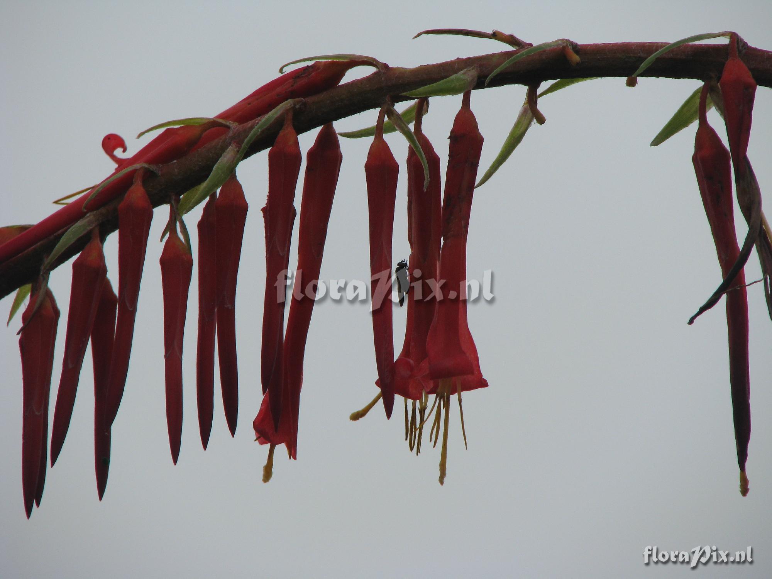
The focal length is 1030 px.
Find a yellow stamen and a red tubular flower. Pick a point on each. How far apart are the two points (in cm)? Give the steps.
Yellow stamen: at (444, 440), depth ≈ 16.8 cm
Red tubular flower: at (728, 254), depth ≈ 15.7 cm
Offset across the image ≈ 5.2 cm
Depth offset = 16.8 - 15.7 = 1.1 cm
Total distance = sqrt(offset across the image^2 + depth offset^2) = sqrt(5.2^2 + 1.1^2) = 5.3 cm
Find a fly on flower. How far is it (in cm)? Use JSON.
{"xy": [402, 280], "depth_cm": 17.3}
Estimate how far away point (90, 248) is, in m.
0.168
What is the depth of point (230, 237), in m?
0.162
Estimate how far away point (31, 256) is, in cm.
17.3
